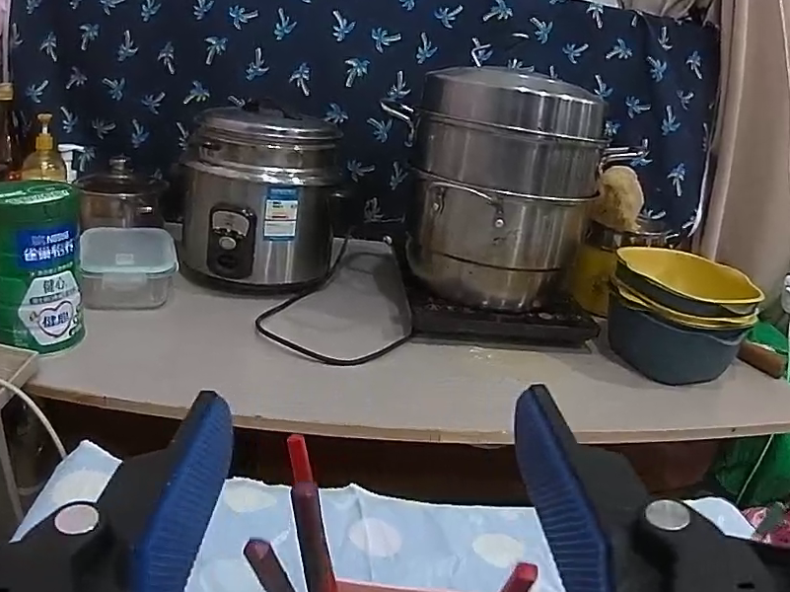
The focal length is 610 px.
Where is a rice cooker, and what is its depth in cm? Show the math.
Position in the image: (260, 210)
Endpoints: (183, 192), (332, 207)
Span in the image = sqrt((332 - 183)^2 + (207 - 192)^2) = 150 px
True span: about 22.5 cm
Depth = focal length * true span / span in the image = 610 * 22.5 / 150 = 91.5 cm
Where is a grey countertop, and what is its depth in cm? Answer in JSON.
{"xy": [428, 388], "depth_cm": 70.3}
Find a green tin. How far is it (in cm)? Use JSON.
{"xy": [34, 264], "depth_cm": 60.0}
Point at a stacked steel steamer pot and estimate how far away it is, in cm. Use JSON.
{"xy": [507, 190], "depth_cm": 77.7}
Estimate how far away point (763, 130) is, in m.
0.993
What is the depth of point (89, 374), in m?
0.619
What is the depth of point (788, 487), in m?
0.763
